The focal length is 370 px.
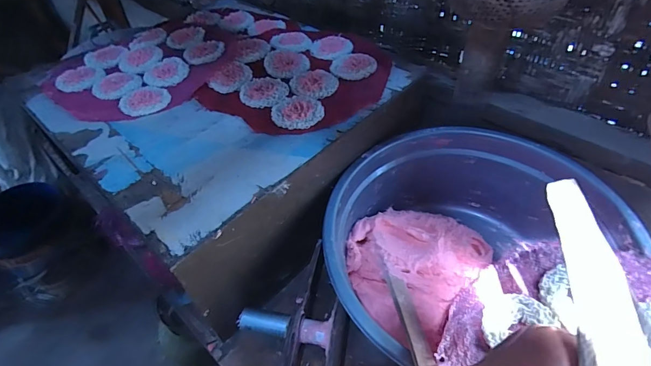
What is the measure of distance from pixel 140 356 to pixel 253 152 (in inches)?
47.21

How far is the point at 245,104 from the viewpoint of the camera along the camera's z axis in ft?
1.974

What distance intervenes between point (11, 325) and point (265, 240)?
59.31 inches

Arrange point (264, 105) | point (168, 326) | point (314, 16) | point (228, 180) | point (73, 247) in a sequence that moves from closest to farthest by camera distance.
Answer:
point (228, 180) < point (264, 105) < point (314, 16) < point (168, 326) < point (73, 247)

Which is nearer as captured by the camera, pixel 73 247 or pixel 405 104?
pixel 405 104

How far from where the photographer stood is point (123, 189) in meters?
0.487

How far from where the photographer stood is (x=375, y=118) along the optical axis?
1.917ft

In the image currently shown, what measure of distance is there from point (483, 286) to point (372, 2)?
27.99 inches

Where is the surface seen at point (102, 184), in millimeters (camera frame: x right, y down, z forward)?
(-298, 2, 490)

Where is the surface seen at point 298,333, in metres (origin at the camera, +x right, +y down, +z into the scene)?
(-0.039, 0.215, 0.525)

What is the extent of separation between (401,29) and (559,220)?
0.746m

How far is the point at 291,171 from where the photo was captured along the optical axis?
499mm

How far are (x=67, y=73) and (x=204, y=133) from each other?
33.2 cm

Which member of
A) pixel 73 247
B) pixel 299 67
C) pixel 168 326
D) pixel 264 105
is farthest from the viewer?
pixel 73 247

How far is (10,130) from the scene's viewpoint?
1.370m

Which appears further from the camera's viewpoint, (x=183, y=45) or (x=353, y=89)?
(x=183, y=45)

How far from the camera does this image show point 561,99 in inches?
28.18

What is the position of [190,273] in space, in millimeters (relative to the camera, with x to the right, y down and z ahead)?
(-158, 106, 427)

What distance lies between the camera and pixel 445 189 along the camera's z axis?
2.335 feet

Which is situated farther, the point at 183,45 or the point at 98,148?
the point at 183,45

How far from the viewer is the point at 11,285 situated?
132.9 centimetres

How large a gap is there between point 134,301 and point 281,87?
1.183 meters

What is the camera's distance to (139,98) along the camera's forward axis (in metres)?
0.617
